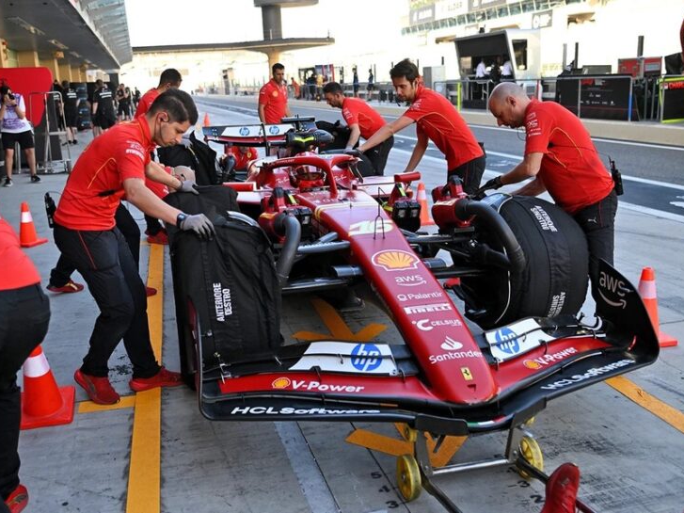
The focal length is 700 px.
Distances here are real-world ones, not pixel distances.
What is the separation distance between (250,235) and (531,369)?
1.64 m

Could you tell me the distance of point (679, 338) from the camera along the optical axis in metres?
5.00

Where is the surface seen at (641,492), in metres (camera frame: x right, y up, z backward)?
(1.38, -1.09, -3.23)

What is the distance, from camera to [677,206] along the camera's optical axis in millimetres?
9688

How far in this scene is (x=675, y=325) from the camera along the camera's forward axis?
5.25 meters

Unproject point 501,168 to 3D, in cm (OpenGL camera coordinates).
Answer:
(319, 177, -1404)

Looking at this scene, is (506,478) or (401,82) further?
(401,82)

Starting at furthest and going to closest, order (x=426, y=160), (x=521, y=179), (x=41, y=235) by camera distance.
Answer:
(x=426, y=160), (x=41, y=235), (x=521, y=179)

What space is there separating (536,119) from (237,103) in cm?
5585

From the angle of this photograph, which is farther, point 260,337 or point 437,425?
point 260,337

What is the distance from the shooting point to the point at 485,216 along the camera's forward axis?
4.28 meters

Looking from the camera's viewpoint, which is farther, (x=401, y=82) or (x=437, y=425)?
(x=401, y=82)

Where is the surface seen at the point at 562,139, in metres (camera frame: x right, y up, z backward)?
(1.46, 0.77, -4.66)

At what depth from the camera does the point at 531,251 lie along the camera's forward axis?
4233 mm

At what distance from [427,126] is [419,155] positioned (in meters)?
0.44

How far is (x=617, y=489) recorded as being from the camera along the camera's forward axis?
3.26 m

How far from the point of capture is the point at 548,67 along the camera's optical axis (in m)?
41.7

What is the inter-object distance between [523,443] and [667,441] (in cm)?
91

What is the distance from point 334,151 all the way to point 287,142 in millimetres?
532

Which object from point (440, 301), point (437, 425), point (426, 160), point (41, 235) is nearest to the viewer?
point (437, 425)

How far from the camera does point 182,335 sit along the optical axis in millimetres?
4318

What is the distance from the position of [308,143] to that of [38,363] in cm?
425

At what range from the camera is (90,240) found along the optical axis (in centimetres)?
402
